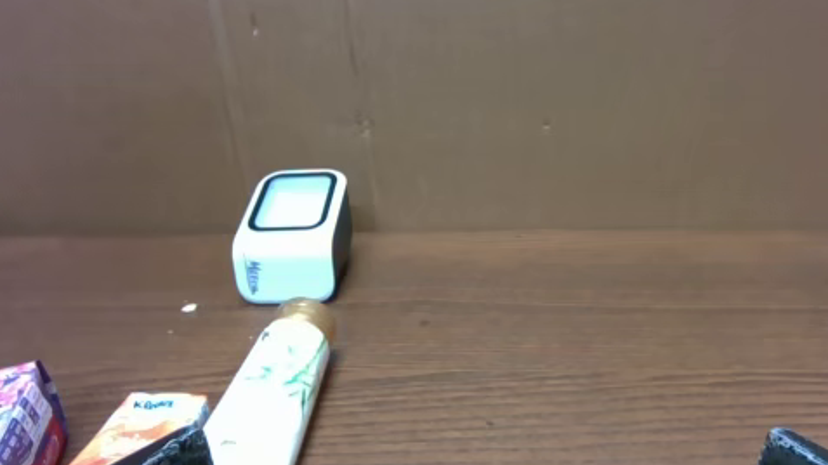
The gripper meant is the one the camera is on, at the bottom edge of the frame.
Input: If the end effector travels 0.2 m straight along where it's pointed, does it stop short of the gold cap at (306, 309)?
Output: Yep
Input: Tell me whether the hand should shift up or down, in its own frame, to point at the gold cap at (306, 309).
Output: Down
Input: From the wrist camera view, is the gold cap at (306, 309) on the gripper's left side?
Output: Yep
